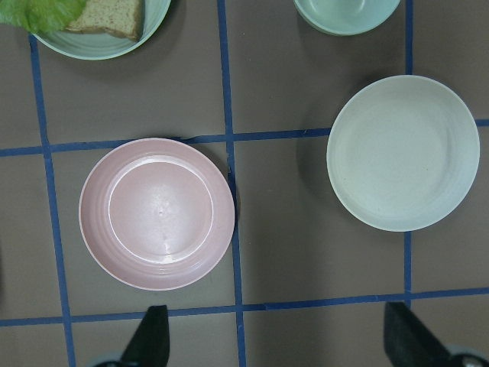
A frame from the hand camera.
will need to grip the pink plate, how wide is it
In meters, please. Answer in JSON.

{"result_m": 0.206}

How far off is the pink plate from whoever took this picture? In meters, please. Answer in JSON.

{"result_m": 0.489}

